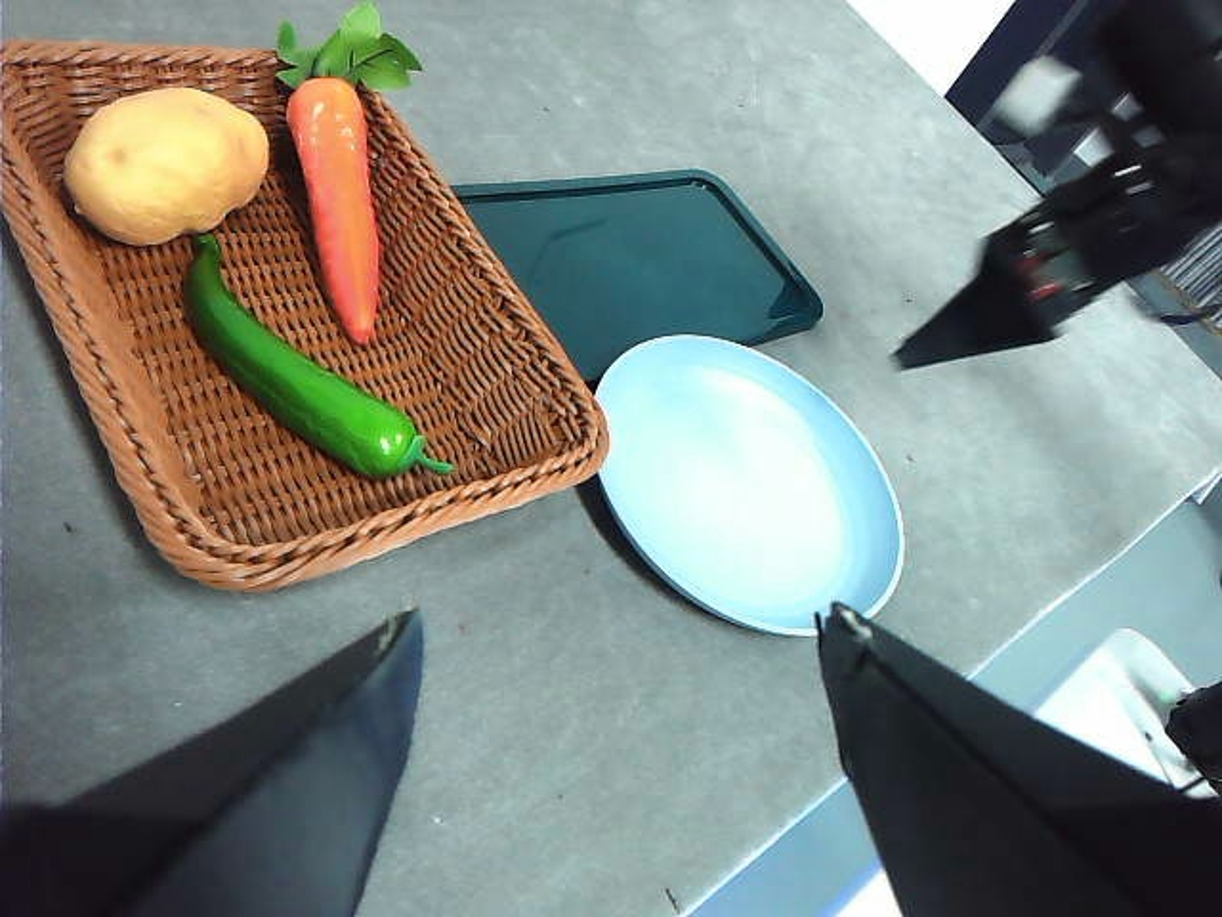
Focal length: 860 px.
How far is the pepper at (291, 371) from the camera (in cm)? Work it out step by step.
Real span ≈ 13.6 cm
Edges: (188, 277), (402, 472)
Span in the image = √((402 - 188)² + (472 - 277)²) = 290 px
Depth = focal length · real span / span in the image = 860 · 13.6 / 290 = 40.3 cm
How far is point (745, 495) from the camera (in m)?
0.508
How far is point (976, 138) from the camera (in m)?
1.007
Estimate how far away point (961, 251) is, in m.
0.819
